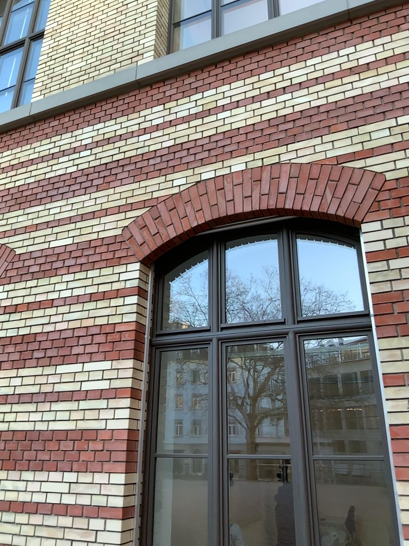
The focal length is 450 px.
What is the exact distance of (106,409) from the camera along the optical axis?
10.8ft

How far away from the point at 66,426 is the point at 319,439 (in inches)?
72.1

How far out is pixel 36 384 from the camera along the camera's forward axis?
3.64 m

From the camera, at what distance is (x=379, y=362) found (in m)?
2.85

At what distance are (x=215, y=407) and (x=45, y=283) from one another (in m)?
1.87

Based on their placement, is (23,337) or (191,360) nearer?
(23,337)

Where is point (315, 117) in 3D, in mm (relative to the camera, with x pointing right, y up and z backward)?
(857, 1149, -3471)

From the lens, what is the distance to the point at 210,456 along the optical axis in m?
3.12

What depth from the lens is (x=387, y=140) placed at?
3145 millimetres

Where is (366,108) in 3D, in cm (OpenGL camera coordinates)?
(119, 116, -331)

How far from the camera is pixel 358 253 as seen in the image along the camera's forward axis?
2980 mm

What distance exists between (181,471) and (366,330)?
8.45 feet

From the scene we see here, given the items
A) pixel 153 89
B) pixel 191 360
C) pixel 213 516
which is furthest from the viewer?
pixel 191 360

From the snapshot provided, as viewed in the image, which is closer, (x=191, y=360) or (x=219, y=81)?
(x=219, y=81)

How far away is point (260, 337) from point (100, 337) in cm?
125

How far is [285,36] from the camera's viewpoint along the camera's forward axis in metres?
3.85

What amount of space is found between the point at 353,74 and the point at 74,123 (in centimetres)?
271

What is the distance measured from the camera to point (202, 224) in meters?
3.54

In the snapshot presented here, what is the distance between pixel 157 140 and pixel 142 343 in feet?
5.97

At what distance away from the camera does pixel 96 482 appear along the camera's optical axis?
3.12m

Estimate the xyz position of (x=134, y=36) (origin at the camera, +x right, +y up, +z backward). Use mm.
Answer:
(-716, 2377, -4660)

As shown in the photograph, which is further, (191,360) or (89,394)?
(191,360)

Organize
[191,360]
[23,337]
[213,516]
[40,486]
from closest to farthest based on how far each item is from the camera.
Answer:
1. [213,516]
2. [40,486]
3. [23,337]
4. [191,360]
